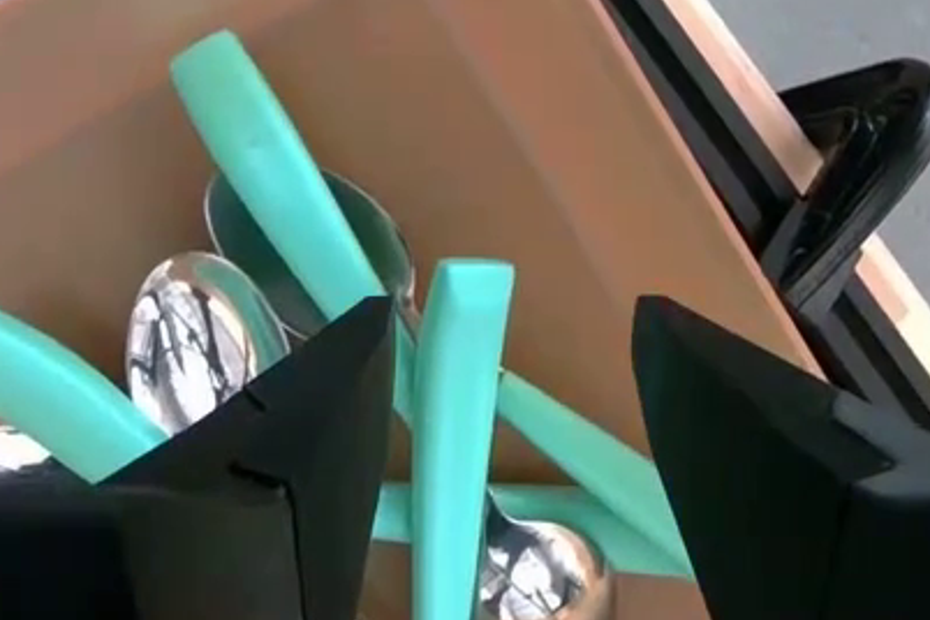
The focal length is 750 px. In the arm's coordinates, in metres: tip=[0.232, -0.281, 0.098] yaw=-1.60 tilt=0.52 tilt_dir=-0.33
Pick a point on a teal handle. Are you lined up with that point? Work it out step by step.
Teal handle: at (459, 422)
Spot straight below the gripper: (462, 333)
Error right in the picture ≈ 0.001 m
Error up in the picture ≈ -0.020 m
Picture right, in the arm's axes = (cos(yaw), sin(yaw)) = (cos(-1.60), sin(-1.60)) = (-0.029, -1.000)
Picture up, in the arm's axes = (-sin(yaw), cos(yaw)) = (1.000, -0.029)
Move = error right × picture right + error up × picture up = 0.001 × (-0.029, -1.000) + (-0.020) × (1.000, -0.029) = (-0.020, 0.000) m
New position = tip + move = (0.232, -0.281) + (-0.020, 0.000) = (0.212, -0.281) m
Distance to move = √((-0.020)² + 0.000²) = 0.02000 m
Lined up (within 0.02 m)? 0.02000 ≥ 0.02, so no
